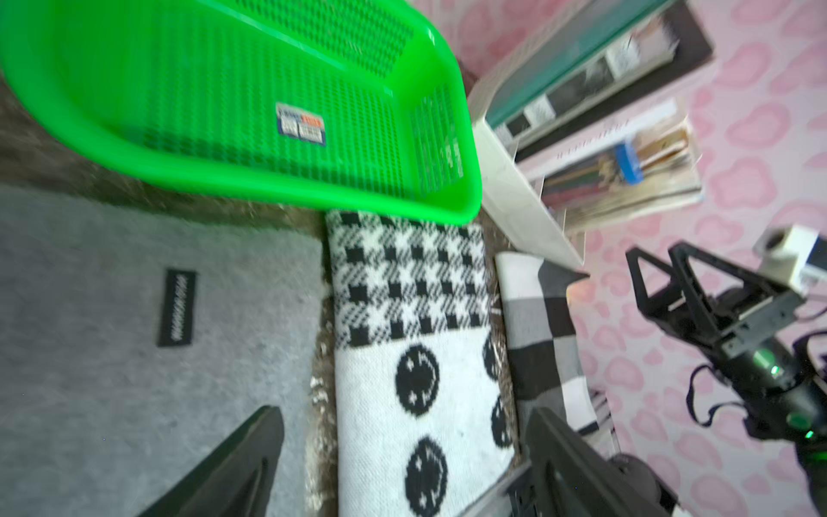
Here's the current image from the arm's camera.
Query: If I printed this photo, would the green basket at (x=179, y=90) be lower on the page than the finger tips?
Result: No.
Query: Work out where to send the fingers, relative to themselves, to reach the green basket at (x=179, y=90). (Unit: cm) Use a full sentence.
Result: The move that takes the tool tip to the green basket, in its own frame, is 20.4 cm to the left, 9.6 cm up and 23.4 cm forward.
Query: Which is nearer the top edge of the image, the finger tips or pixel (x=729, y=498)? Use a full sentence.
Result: The finger tips are closer to the top edge than pixel (x=729, y=498).
